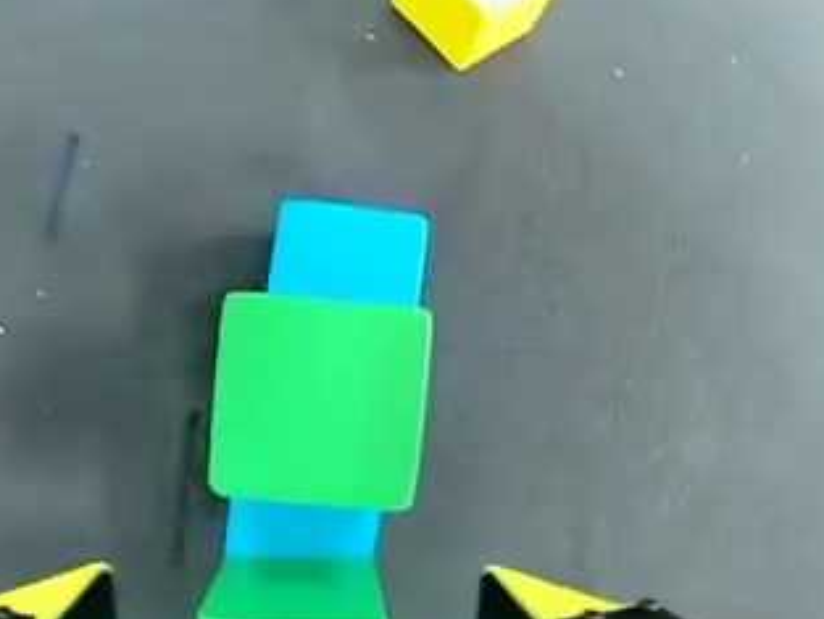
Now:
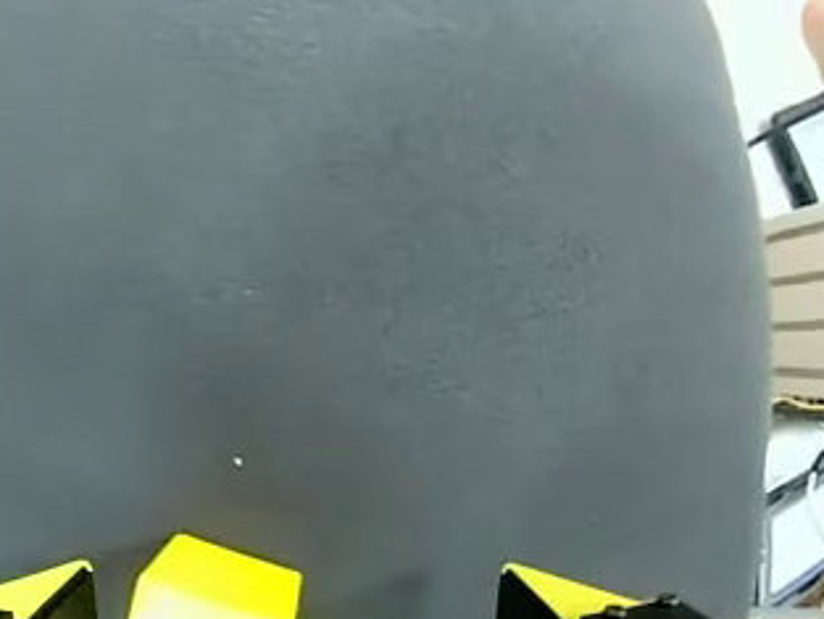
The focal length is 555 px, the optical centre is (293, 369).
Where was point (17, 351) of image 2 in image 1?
[619, 572]
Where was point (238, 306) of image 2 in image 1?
[747, 551]
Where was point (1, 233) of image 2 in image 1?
[632, 469]
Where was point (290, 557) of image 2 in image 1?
out of view
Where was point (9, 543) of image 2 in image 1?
out of view
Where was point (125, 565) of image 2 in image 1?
out of view
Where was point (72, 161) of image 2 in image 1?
[693, 422]
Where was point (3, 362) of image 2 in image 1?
[606, 579]
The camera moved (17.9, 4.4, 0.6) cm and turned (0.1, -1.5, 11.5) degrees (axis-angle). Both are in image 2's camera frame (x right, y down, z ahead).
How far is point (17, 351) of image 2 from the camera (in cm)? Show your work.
In image 1: (619, 572)
Lens distortion: too large to triangulate
Estimated depth: about 12.7 cm
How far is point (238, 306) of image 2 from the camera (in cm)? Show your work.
In image 1: (747, 551)
Lens distortion: too large to triangulate
Estimated depth: about 12.3 cm
